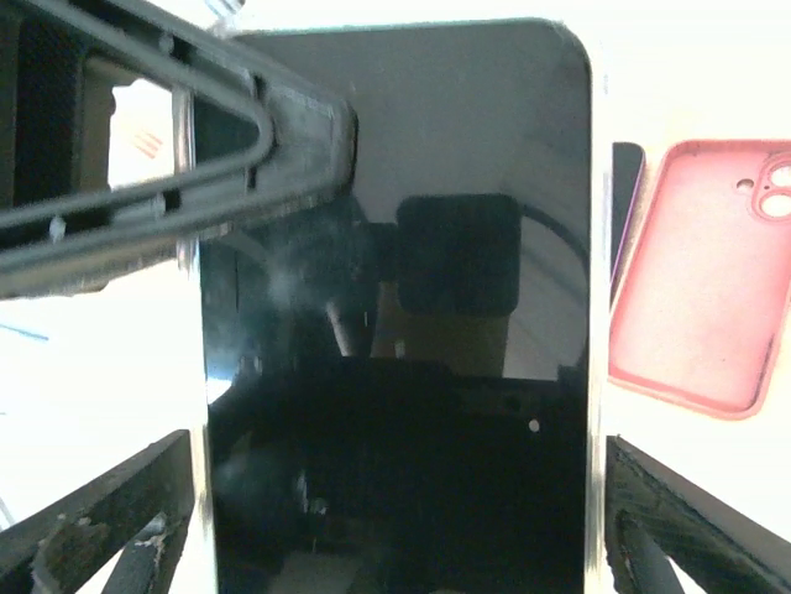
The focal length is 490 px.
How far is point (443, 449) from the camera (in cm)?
8.4
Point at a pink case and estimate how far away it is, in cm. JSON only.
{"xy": [701, 300], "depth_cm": 25.2}
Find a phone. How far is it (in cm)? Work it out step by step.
Location: (467, 192)
Endpoints: (204, 306), (591, 306)
Span in the image = 591 - 204 = 387 px
Physical span ~ 6.7 cm
Distance = focal length * physical span / span in the image = 490 * 6.7 / 387 = 8.5 cm
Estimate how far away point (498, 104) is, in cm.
8.0
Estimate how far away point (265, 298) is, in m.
0.086
